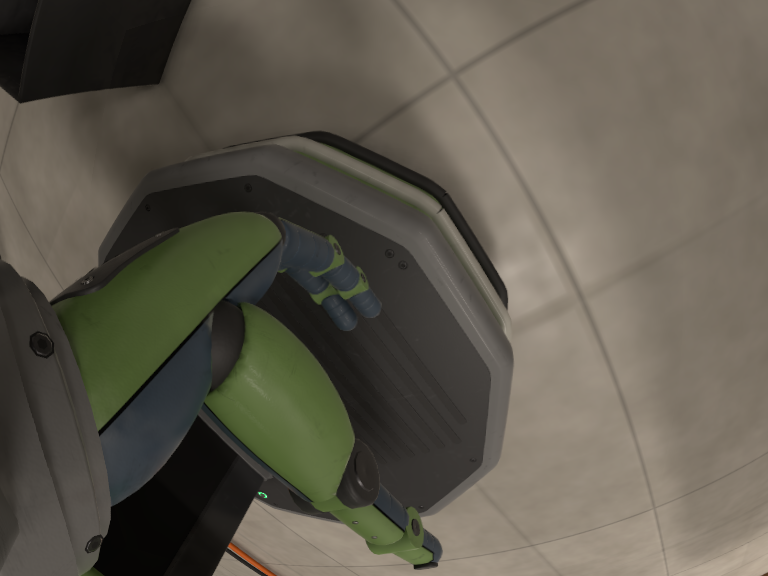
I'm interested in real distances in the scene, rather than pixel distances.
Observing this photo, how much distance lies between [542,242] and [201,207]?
47.3cm

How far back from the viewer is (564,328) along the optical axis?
0.604 m

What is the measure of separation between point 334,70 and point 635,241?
53.2 cm

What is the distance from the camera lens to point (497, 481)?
2.696 feet

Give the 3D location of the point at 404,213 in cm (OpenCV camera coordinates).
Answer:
(1.8, -6.4, 32.4)

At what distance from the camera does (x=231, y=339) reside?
7.5 cm

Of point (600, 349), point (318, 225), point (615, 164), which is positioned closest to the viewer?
point (318, 225)

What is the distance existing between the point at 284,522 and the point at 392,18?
149.7cm

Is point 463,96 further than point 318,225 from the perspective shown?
Yes

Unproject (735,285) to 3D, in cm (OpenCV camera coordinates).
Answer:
(63.6, -0.5, 48.3)

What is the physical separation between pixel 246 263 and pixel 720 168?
67.6 cm

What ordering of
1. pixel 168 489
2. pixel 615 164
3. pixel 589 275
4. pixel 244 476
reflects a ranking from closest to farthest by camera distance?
pixel 168 489 → pixel 615 164 → pixel 244 476 → pixel 589 275

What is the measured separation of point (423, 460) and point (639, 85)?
59.8cm

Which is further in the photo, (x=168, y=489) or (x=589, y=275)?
(x=589, y=275)

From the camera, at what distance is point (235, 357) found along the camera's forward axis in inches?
2.98

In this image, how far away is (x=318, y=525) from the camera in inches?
44.55

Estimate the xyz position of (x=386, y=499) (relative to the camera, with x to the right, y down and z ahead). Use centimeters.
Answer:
(0.1, 6.8, 10.9)

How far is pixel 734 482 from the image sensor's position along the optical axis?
681 millimetres

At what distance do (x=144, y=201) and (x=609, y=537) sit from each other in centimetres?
141.7

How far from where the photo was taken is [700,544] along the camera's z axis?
845 mm

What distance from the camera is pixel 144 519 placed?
343 mm

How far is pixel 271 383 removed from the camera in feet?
0.255

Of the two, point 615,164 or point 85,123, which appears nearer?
point 615,164
